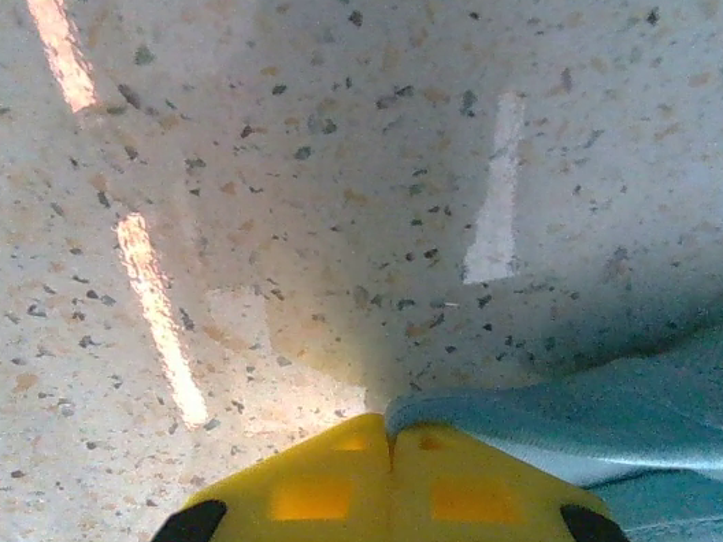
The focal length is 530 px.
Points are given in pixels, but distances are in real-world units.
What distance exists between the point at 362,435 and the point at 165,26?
64mm

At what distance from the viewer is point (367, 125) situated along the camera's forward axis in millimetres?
76

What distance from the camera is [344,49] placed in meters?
0.07

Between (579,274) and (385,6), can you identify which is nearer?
(385,6)

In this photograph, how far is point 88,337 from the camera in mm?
93

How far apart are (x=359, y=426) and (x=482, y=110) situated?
0.05m

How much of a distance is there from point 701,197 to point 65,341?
0.11 metres

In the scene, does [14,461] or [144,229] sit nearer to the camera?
[144,229]

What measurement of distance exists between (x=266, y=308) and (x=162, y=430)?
0.117ft

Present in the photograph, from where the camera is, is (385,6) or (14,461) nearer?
(385,6)

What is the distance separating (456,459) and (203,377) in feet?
0.16

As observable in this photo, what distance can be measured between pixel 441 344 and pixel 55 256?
0.07 metres

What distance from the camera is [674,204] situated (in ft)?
0.28

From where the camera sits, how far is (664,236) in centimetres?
8.7

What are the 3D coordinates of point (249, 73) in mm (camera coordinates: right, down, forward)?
(-15, -27, 72)

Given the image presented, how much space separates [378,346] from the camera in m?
0.10

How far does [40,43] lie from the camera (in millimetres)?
69

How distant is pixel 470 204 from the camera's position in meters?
0.08

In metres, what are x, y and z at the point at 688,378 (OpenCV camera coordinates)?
(0.056, 0.019, 0.090)

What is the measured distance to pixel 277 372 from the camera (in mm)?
98

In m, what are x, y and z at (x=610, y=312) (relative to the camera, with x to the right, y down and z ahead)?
(0.045, 0.008, 0.094)
